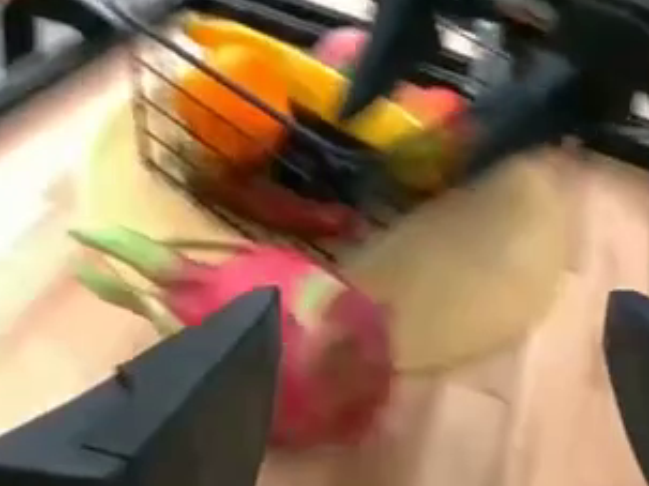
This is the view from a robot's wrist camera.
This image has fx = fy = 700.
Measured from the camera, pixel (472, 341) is 17.3 inches away.
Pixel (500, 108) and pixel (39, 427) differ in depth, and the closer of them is pixel (39, 427).
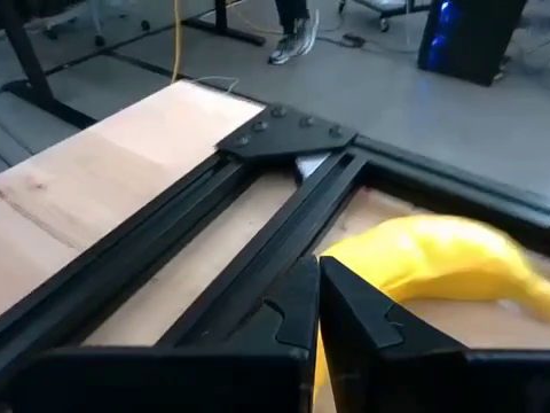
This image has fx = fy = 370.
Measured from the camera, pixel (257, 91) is 84.3 inches away.
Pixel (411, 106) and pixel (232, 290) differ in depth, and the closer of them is pixel (232, 290).
